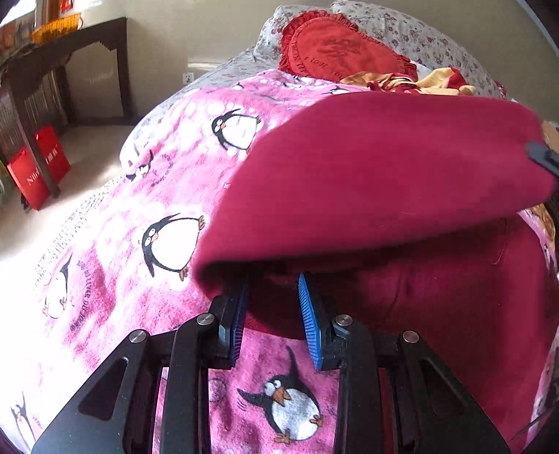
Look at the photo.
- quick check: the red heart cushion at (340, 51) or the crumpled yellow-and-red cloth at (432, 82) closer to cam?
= crumpled yellow-and-red cloth
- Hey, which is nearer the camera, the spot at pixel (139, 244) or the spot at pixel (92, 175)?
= spot at pixel (139, 244)
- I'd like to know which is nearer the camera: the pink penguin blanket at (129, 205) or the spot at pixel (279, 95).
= pink penguin blanket at (129, 205)
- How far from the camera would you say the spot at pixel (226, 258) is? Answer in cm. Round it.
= 10
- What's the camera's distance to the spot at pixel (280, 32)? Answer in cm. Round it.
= 56
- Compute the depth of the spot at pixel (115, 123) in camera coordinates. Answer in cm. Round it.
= 115
